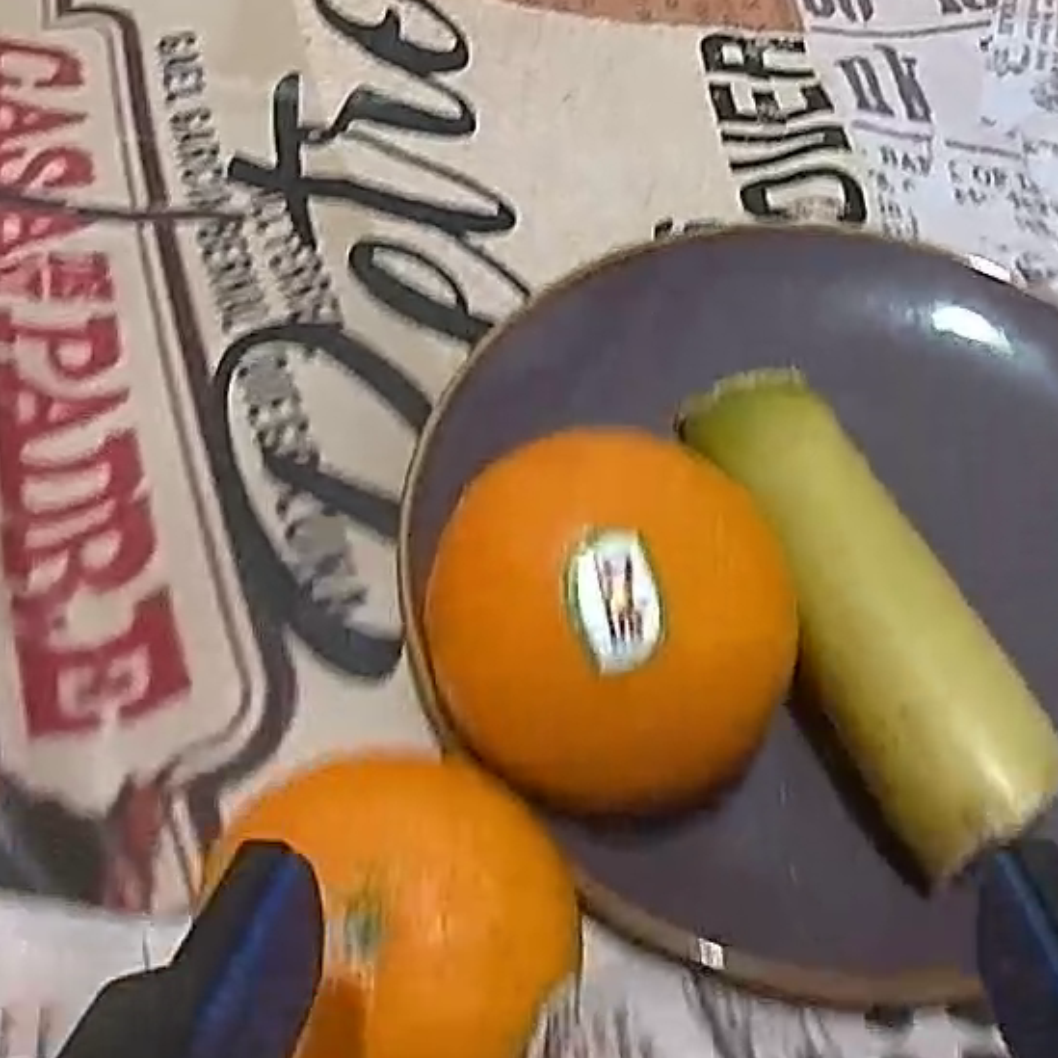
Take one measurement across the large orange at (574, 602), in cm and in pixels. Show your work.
Physical size ≈ 6.3 cm
Edge pixels: (445, 528), (772, 715)
Apparent size = √((772 − 445)² + (715 − 528)²) = 377 px
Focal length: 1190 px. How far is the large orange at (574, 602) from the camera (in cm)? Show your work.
Depth = focal length × physical size ÷ apparent size = 1190 × 6.3 ÷ 377 = 19.9 cm
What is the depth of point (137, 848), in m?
0.204
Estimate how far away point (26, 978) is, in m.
0.183
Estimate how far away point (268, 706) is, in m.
0.222
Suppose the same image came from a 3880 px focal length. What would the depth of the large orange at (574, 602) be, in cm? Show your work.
Depth = focal length × physical size ÷ apparent size = 3880 × 6.3 ÷ 377 = 64.8 cm
